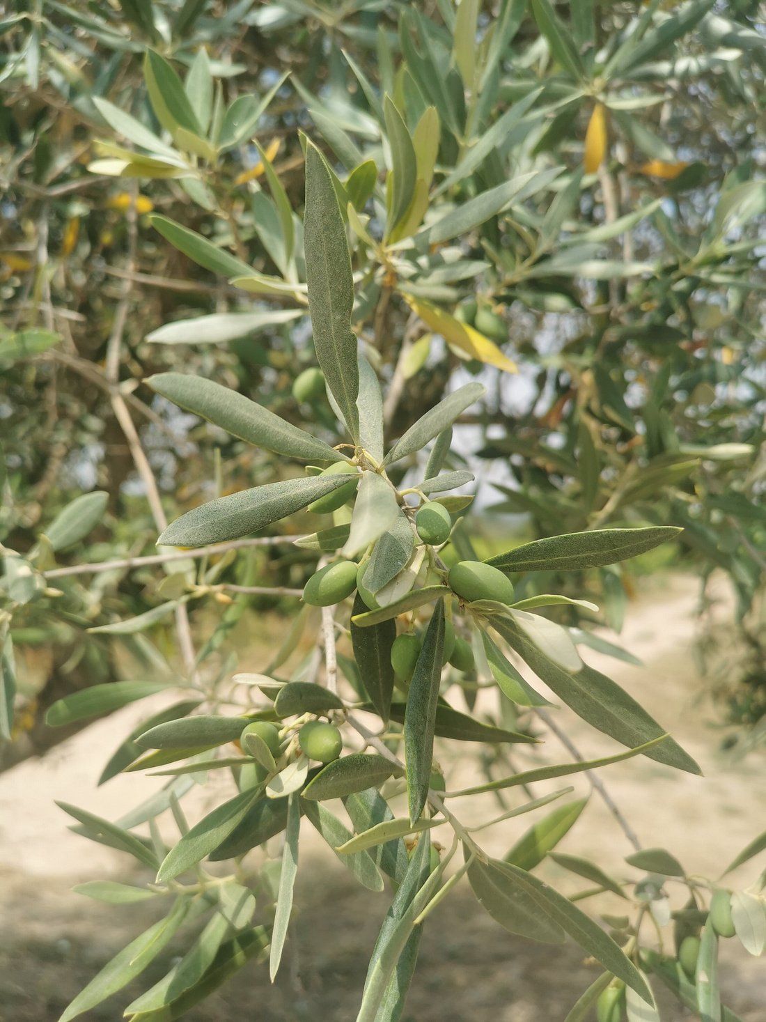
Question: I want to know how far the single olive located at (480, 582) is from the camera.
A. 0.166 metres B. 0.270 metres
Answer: B.

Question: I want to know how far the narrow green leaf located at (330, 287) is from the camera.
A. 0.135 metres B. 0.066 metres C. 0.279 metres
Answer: C.

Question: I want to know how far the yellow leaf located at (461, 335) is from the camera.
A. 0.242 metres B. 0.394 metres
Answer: B.

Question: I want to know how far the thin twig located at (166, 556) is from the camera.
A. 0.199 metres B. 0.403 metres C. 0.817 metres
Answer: B.

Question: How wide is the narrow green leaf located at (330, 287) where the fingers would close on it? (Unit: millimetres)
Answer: 10 millimetres

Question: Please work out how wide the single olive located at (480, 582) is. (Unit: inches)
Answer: 0.4 inches

